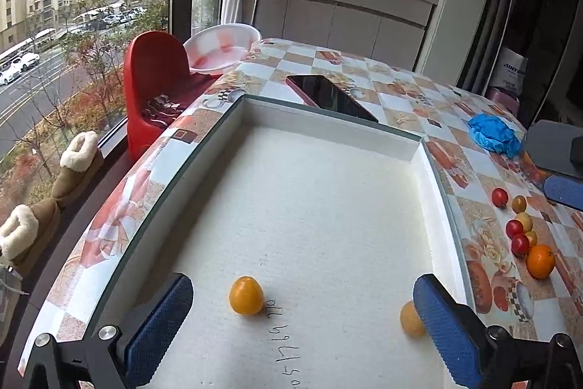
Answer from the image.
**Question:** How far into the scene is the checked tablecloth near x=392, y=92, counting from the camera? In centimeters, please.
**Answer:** 47.5 centimeters

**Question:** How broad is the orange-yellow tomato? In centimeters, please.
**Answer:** 1.9 centimeters

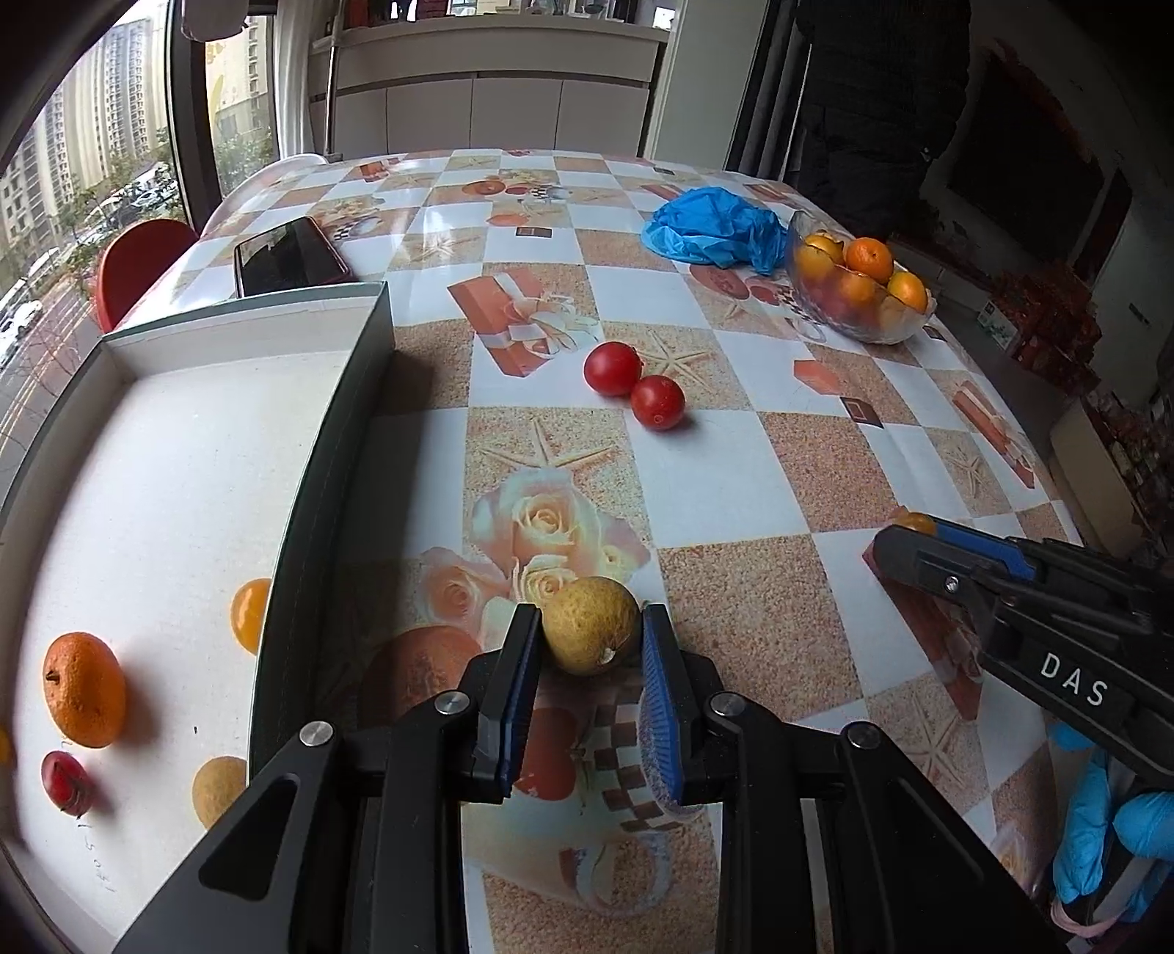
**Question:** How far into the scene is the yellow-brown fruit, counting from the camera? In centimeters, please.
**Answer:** 10.7 centimeters

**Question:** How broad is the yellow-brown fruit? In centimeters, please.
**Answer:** 2.5 centimeters

